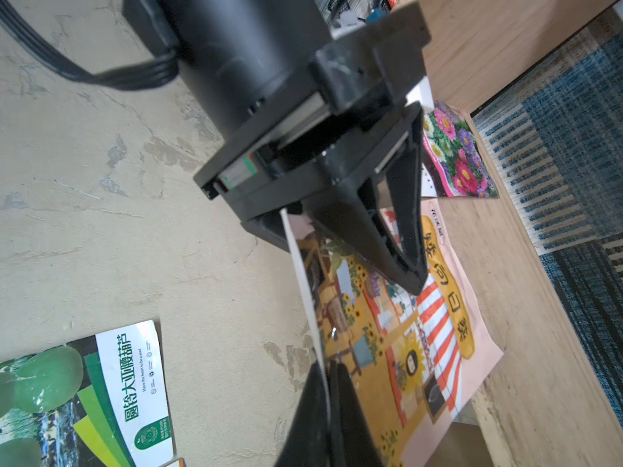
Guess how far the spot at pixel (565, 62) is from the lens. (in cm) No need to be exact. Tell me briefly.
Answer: The spot at pixel (565, 62) sits about 34 cm away.
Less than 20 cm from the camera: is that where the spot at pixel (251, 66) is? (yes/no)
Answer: Yes.
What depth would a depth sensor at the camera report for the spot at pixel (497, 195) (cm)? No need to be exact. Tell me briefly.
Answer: It's about 27 cm away.
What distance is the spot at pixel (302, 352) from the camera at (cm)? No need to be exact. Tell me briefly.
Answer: Close to 33 cm.
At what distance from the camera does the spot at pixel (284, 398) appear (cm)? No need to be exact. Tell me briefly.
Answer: The spot at pixel (284, 398) sits about 31 cm away.
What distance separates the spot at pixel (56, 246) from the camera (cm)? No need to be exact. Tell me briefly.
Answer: It's 26 cm away.
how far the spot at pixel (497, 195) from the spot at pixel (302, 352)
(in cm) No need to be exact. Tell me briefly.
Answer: Looks like 29 cm.
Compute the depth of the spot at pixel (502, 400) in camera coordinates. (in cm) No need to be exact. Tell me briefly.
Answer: Roughly 16 cm from the viewpoint.
